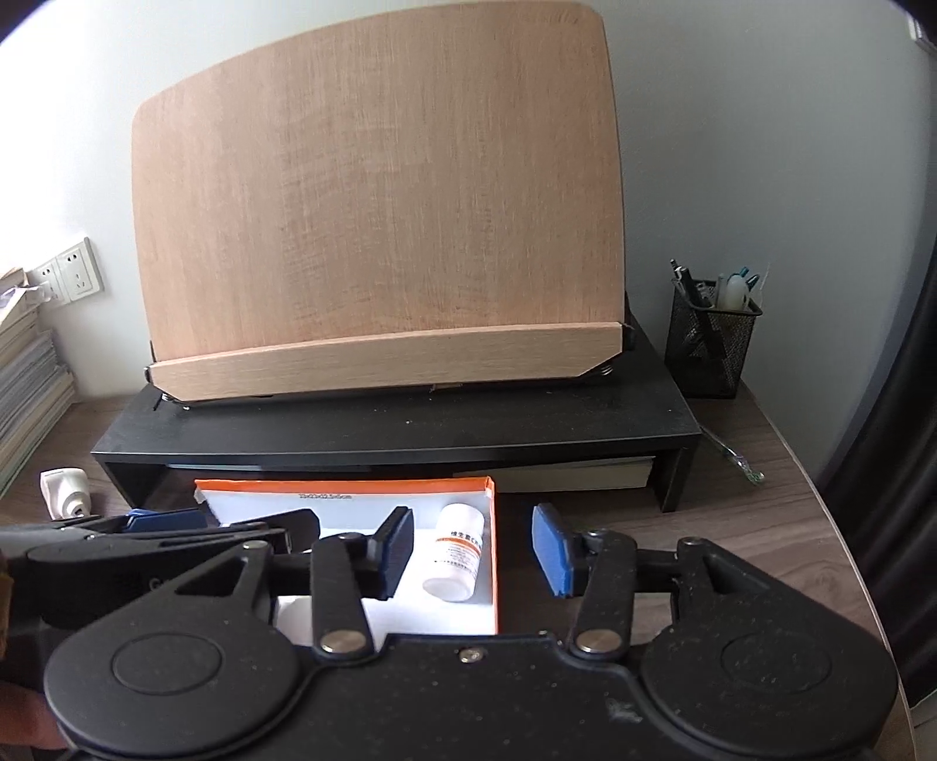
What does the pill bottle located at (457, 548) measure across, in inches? about 1.2 in
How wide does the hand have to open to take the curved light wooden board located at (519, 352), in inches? about 1.4 in
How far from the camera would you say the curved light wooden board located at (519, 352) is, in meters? about 0.283 m
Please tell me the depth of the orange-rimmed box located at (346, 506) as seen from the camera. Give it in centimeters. about 28.5 cm
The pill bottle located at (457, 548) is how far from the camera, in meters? about 0.250 m
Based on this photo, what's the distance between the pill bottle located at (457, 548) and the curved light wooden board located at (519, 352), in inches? about 5.1 in
